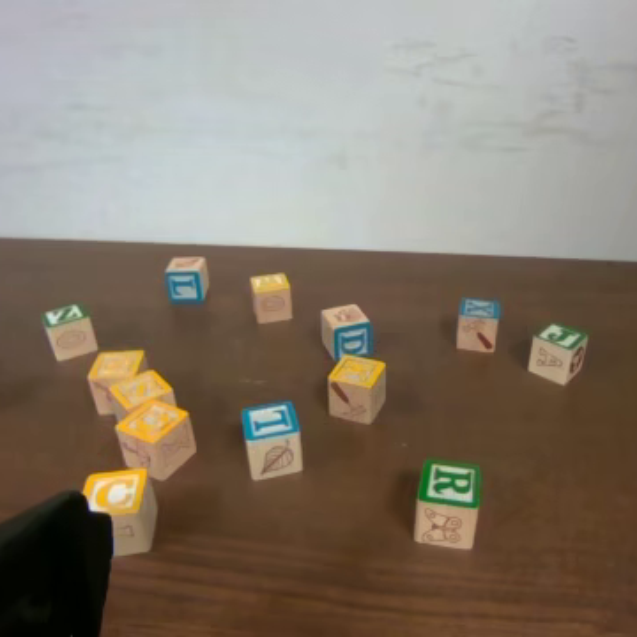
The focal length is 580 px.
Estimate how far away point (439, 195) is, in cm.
60.9
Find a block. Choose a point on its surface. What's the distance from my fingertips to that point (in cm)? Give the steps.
Where the fingertips would meet: at (374, 527), depth ≈ 9.5 cm
Block: at (448, 496), depth ≈ 28.4 cm
Ahead = object depth - fingertip depth = 28.4 - 9.5 = 18.9 cm
Right of the fingertips ≈ 3.6 cm
Down from the fingertips ≈ 5.4 cm
Distance = √(ahead² + right² + down²) = √(18.9² + 3.6² + 5.4²) = 20.0 cm
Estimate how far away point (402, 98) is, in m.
0.560
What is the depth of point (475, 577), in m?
0.279
